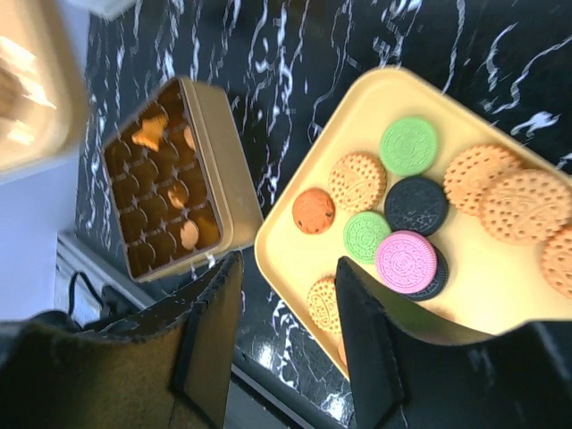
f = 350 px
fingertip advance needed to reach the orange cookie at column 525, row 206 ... 57 mm
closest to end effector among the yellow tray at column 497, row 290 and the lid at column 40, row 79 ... The lid
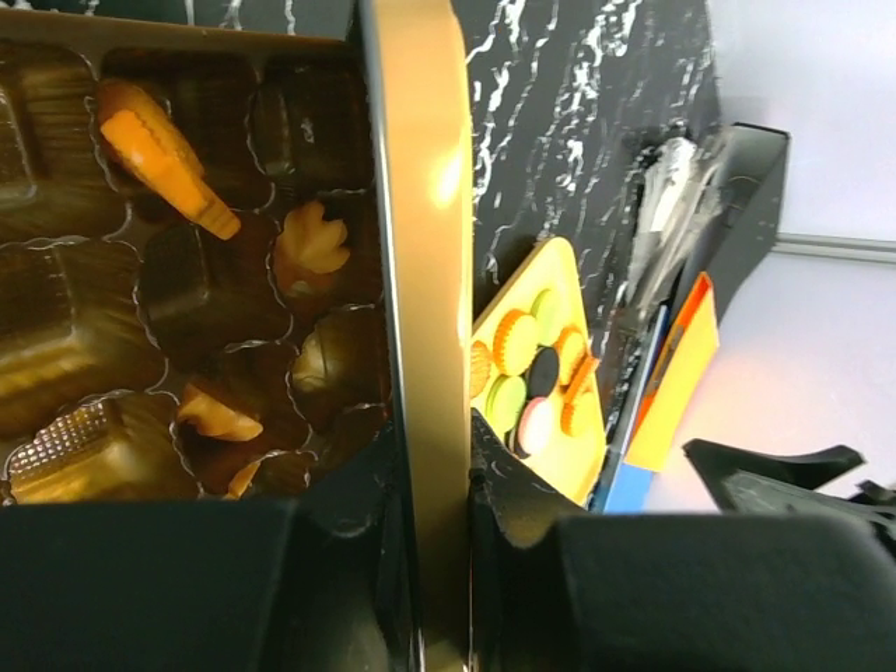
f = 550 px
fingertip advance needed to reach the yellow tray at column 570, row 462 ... 182 mm
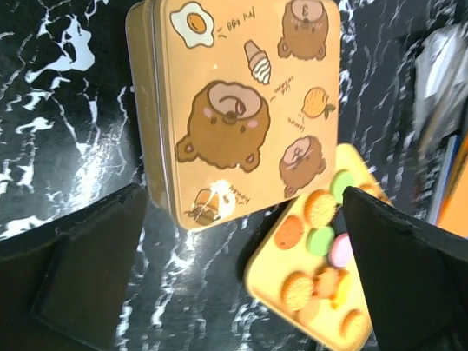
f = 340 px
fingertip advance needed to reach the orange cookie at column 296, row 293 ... 54 mm
